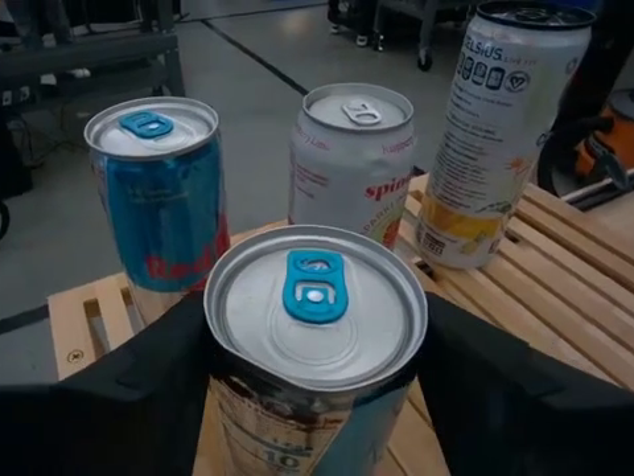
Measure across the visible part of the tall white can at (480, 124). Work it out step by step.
Physical span ≈ 5.5 cm
Opposite edges: (446, 110), (540, 151)
Span in pixels = √((540 - 446)² + (151 - 110)²) = 103 px
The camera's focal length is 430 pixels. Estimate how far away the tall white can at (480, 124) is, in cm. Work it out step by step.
Depth = focal length · physical span / span in pixels = 430 · 5.5 / 103 = 23.0 cm
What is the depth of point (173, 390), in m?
0.07
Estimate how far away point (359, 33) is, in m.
3.92
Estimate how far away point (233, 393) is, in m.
0.09
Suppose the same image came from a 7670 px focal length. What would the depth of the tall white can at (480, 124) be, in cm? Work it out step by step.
Depth = focal length · physical span / span in pixels = 7670 · 5.5 / 103 = 409.6 cm
